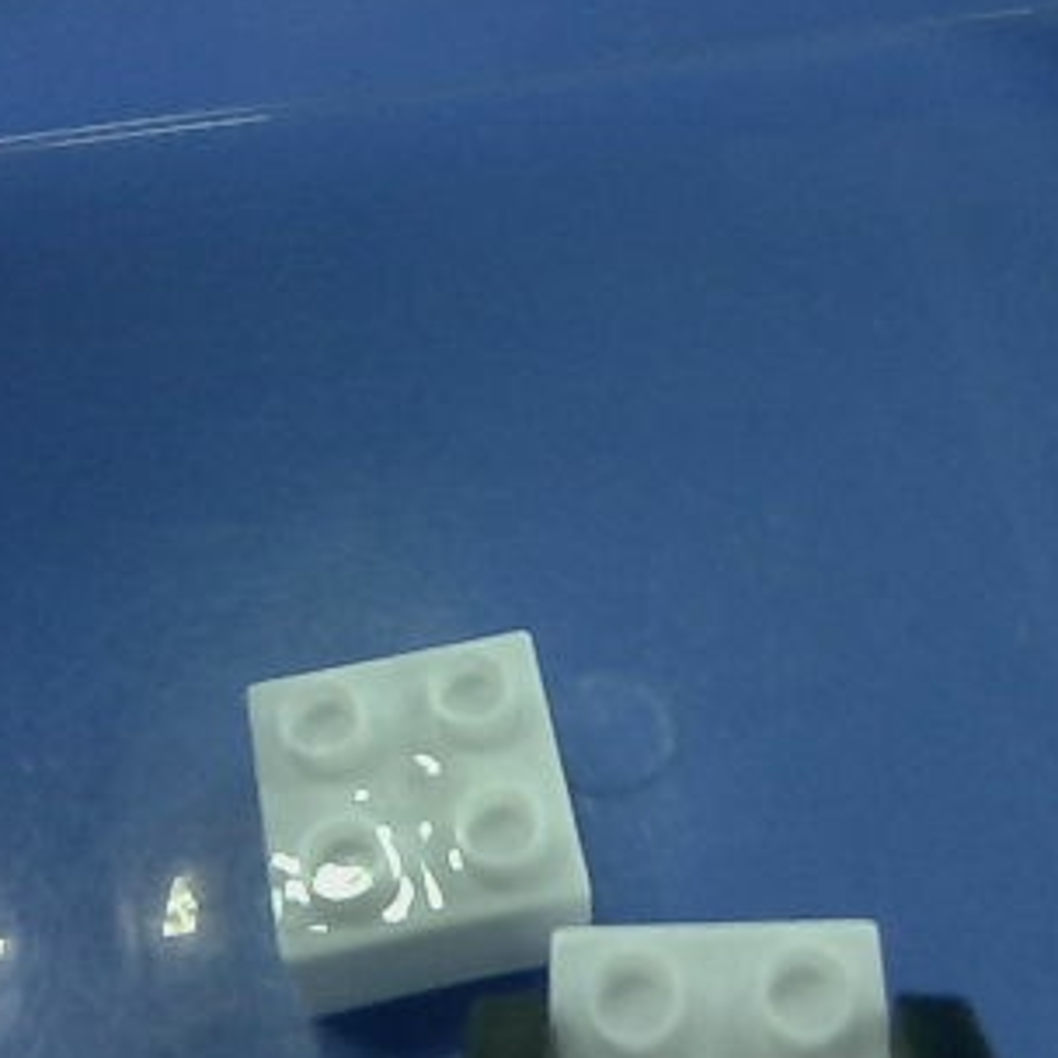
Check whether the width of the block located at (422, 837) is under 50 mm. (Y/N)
Y.
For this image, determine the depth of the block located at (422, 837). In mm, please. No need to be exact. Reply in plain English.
Maybe 173 mm.
